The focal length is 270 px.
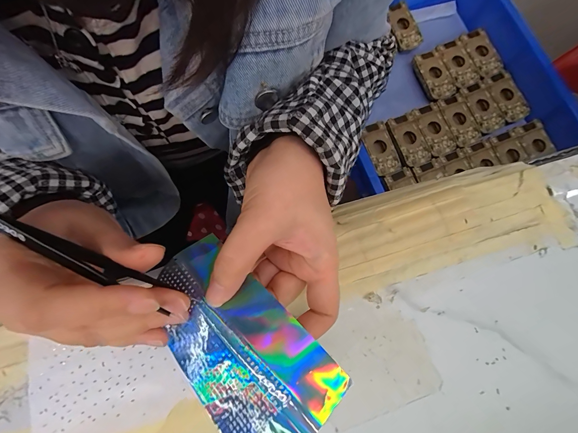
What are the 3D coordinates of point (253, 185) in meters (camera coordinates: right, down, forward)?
(-0.021, -0.018, 0.154)

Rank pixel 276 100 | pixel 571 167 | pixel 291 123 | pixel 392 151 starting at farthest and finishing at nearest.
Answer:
pixel 392 151, pixel 571 167, pixel 276 100, pixel 291 123

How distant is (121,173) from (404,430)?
0.33m

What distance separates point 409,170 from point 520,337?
309 mm

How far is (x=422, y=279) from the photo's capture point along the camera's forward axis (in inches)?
8.73

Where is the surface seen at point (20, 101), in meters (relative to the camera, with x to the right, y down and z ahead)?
(-0.148, -0.064, 0.148)

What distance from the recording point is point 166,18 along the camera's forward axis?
0.496ft

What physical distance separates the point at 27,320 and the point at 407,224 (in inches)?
9.36

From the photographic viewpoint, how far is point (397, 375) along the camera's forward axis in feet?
0.68

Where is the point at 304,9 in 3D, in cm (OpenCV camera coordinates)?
(0.9, -11.6, 15.0)

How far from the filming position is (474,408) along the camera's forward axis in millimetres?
204

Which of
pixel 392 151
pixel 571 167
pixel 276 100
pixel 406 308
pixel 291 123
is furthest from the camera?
pixel 392 151

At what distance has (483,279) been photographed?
0.22m

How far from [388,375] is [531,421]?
0.11 metres

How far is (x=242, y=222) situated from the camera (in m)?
0.15

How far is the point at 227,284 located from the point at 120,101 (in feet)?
0.53

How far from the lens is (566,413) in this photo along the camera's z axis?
202 millimetres

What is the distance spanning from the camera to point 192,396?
8.05 inches

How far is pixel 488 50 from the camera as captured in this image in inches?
19.88

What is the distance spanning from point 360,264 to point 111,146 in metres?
0.24

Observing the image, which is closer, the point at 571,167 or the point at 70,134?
the point at 70,134

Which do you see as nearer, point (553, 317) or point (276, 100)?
point (276, 100)

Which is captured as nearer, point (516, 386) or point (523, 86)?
point (516, 386)
